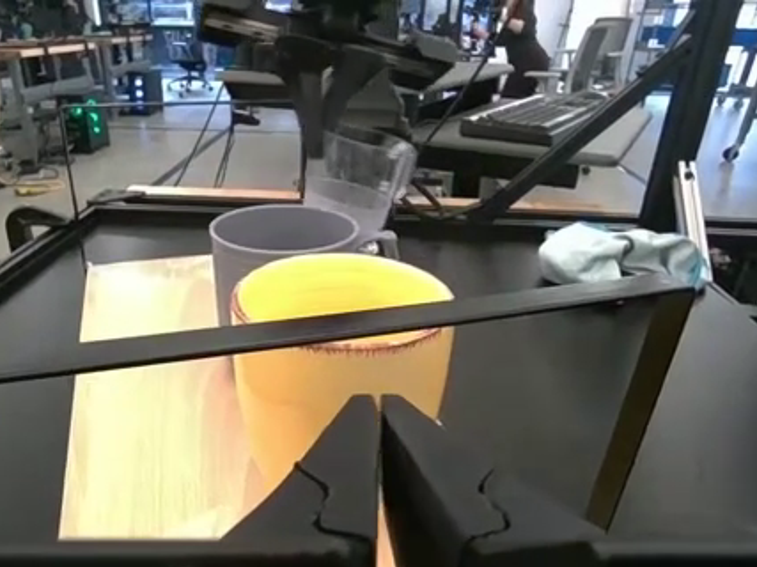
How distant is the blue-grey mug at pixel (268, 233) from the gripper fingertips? 28.4 cm
